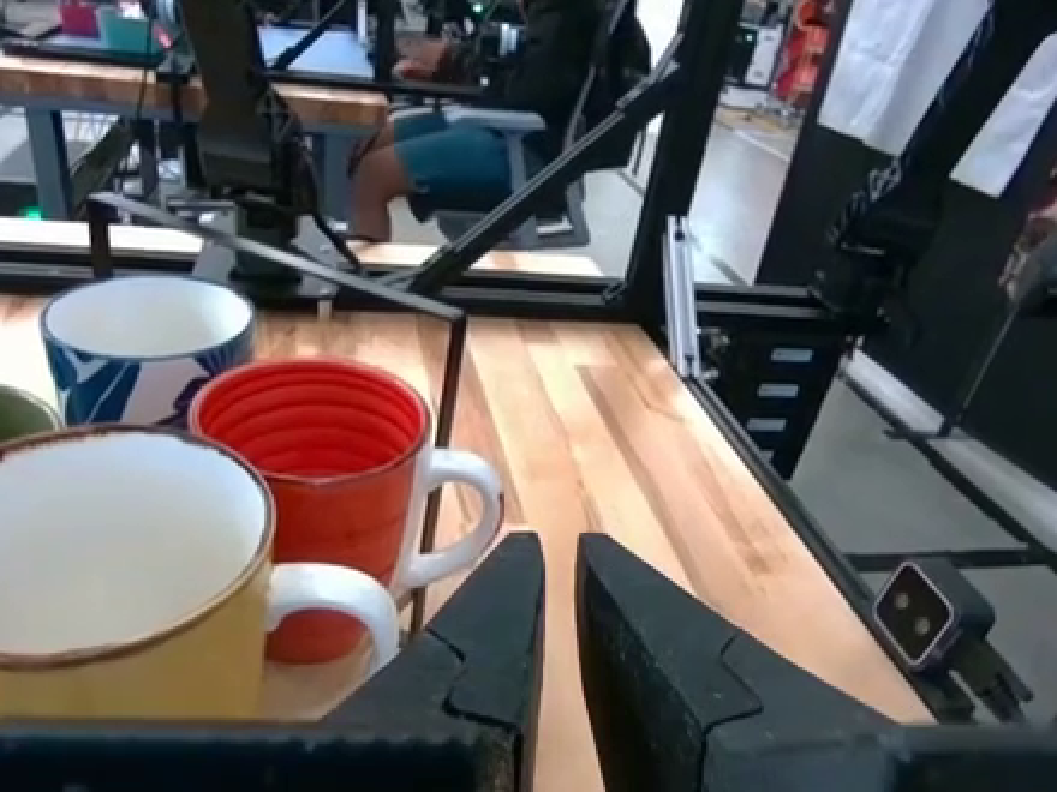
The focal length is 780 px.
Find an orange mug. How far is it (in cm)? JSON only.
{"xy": [323, 418], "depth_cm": 32.4}
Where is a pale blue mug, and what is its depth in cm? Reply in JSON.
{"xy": [145, 334], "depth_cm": 33.2}
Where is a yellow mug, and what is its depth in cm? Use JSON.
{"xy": [82, 594], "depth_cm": 20.5}
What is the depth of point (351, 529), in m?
0.27
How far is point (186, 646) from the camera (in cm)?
18.9
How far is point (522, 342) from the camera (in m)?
0.71
